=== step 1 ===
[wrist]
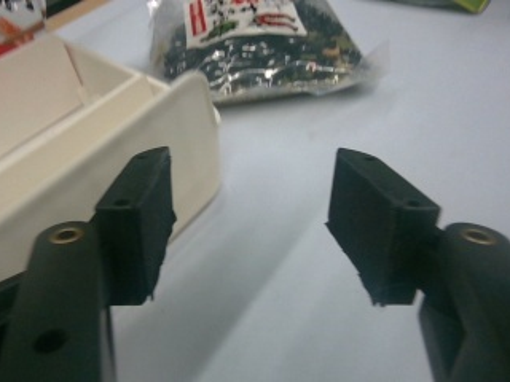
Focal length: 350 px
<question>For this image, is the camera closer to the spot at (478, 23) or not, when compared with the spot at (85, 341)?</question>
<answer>nope</answer>
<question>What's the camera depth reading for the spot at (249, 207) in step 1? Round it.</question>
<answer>roughly 0.21 metres</answer>
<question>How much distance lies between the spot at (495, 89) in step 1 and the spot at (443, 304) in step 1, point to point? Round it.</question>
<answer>roughly 0.26 metres</answer>
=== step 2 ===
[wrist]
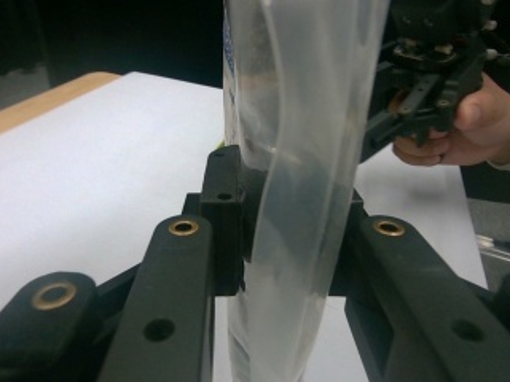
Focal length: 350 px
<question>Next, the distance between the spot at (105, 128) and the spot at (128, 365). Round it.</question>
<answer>roughly 0.43 metres</answer>
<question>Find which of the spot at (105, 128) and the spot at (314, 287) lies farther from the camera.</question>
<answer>the spot at (105, 128)</answer>
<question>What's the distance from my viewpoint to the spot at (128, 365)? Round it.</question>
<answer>roughly 0.05 metres</answer>
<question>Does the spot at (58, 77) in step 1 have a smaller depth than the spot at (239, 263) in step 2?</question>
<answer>nope</answer>
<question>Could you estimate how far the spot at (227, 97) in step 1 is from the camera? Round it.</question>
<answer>roughly 0.26 metres</answer>
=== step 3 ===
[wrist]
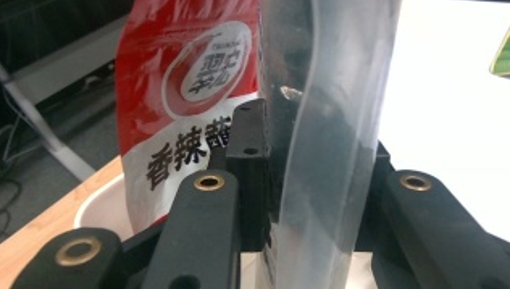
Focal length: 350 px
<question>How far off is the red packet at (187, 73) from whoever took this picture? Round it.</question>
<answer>roughly 0.19 metres</answer>
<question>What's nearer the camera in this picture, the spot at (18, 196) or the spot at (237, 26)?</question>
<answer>the spot at (237, 26)</answer>
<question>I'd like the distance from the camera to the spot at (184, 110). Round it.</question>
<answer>roughly 0.21 metres</answer>
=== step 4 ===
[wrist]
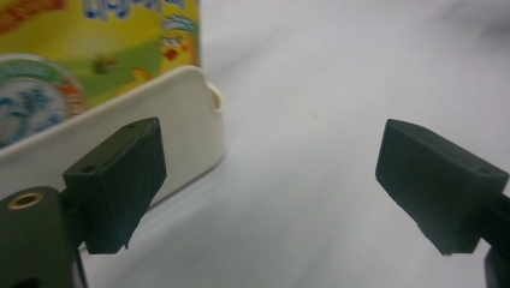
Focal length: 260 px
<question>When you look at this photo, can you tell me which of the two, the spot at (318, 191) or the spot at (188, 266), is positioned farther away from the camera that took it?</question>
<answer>the spot at (318, 191)</answer>
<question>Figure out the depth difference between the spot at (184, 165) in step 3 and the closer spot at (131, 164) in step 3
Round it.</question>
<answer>roughly 0.05 metres</answer>
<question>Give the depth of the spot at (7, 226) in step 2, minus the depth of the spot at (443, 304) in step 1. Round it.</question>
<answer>0.20 metres</answer>
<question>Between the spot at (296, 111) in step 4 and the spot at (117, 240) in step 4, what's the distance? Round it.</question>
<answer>roughly 0.20 metres</answer>
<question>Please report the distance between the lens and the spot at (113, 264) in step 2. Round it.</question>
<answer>roughly 0.26 metres</answer>
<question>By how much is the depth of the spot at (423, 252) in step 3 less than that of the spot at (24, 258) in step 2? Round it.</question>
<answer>0.19 metres</answer>
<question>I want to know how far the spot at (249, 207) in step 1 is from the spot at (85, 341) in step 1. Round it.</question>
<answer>roughly 0.16 metres</answer>
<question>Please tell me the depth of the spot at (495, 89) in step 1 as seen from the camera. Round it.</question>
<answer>roughly 0.27 metres</answer>
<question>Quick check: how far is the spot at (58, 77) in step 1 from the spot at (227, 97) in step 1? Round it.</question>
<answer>roughly 0.13 metres</answer>
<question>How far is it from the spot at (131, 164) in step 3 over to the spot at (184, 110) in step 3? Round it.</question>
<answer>roughly 0.05 metres</answer>
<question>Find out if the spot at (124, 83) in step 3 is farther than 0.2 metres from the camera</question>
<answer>nope</answer>
